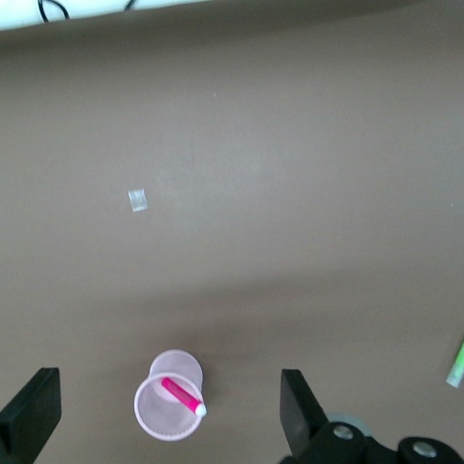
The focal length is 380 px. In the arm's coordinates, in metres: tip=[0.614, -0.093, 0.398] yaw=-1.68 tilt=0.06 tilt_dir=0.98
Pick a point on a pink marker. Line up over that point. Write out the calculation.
Pink marker: at (174, 389)
Spot straight below the gripper: (203, 261)
Offset right in the picture ≈ -0.039 m
Offset up in the picture ≈ -0.165 m
Picture right, in the arm's axes = (cos(yaw), sin(yaw)) = (cos(-1.68), sin(-1.68)) = (-0.109, -0.994)
Picture up, in the arm's axes = (-sin(yaw), cos(yaw)) = (0.994, -0.109)
Move = offset right × picture right + offset up × picture up = -0.039 × (-0.109, -0.994) + (-0.165) × (0.994, -0.109) = (-0.160, 0.057) m
New position = tip + move = (0.614, -0.093) + (-0.160, 0.057) = (0.454, -0.036) m
Distance to move = √((-0.160)² + 0.057²) = 0.170 m
Lined up before the move (within 0.02 m)? 0.170 ≥ 0.02, so no
